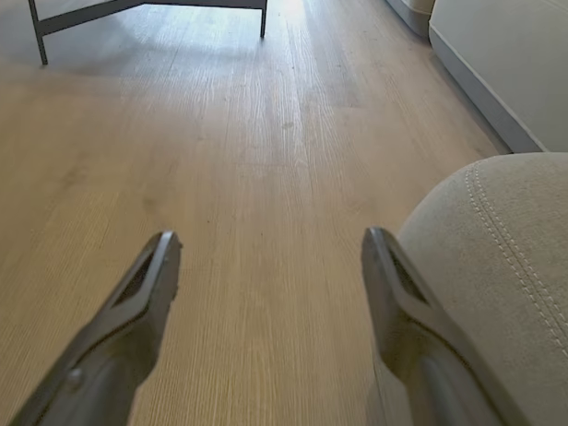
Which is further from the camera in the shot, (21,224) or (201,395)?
(21,224)

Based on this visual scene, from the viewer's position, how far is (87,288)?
65.6 cm

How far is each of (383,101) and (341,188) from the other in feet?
1.354

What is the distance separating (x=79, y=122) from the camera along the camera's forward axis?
39.06 inches

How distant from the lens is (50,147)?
0.912 m

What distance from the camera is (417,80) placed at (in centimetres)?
130.3

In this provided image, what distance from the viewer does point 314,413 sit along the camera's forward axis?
55.2 centimetres

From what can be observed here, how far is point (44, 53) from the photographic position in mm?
1183

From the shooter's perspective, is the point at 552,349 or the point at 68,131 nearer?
the point at 552,349

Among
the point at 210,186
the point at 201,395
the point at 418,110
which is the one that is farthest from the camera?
the point at 418,110

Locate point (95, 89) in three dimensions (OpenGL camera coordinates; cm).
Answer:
(-48.2, 31.2, -111.3)

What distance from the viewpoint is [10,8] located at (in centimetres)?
152.3

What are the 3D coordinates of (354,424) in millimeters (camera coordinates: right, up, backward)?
(79, -240, -547)

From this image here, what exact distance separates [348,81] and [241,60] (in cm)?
32.5

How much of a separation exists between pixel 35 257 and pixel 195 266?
0.246 meters

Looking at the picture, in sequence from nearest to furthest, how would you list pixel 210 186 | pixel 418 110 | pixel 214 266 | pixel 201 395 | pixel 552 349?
pixel 552 349 → pixel 201 395 → pixel 214 266 → pixel 210 186 → pixel 418 110

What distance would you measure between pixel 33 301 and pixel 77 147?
0.393m

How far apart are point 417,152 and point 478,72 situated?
29.6 centimetres

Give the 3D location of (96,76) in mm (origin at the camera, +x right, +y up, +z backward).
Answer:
(-505, 364, -1169)

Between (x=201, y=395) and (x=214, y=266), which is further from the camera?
(x=214, y=266)

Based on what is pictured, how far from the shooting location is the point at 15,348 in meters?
0.578

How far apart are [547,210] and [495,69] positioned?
834 millimetres

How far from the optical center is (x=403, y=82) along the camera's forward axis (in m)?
1.286
